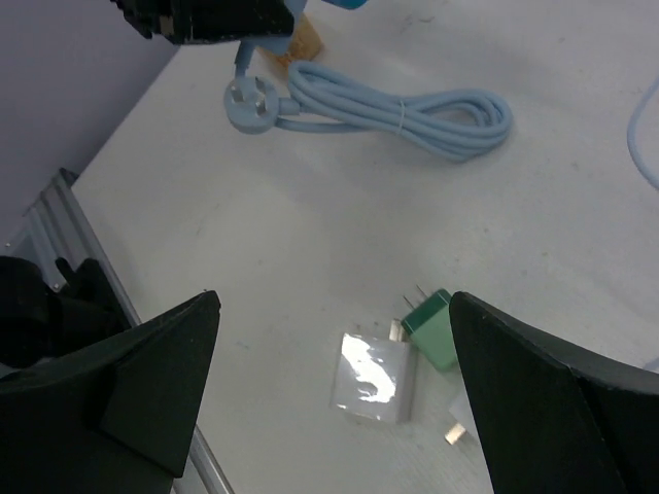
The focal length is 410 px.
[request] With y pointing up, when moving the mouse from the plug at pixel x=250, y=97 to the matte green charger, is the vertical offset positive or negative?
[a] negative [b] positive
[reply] [a] negative
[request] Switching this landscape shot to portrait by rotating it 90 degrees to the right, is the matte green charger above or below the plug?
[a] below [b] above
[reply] [a] below
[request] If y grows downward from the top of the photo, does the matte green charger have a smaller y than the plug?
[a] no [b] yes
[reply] [a] no
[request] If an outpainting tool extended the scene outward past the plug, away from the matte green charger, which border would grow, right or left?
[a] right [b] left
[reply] [b] left
